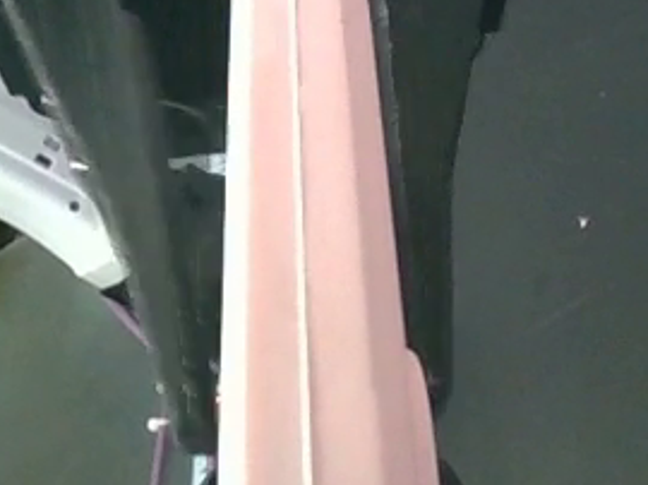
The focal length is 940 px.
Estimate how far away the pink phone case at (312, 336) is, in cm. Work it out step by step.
Physical size ≈ 1.5 cm
Opposite edges: (224, 336), (404, 336)
Size in the image = 404 - 224 = 180 px
Depth = focal length × physical size / size in the image = 940 × 1.5 / 180 = 7.8 cm
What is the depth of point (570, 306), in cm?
48.9
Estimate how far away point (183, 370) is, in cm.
13.5
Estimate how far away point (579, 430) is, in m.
0.446
